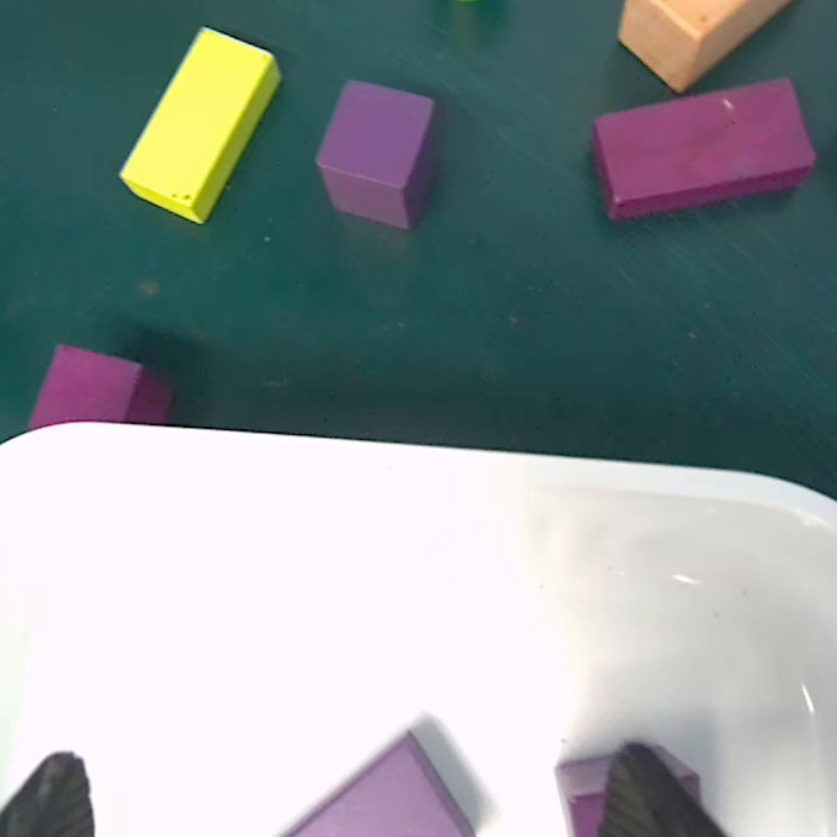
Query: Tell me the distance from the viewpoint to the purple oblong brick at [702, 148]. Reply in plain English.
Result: The camera's distance to the purple oblong brick at [702, 148] comes out to 256mm.
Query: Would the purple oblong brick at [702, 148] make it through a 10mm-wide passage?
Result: no
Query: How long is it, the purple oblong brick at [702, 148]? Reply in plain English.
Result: Based on the photo, the length of the purple oblong brick at [702, 148] is estimated at 61mm.
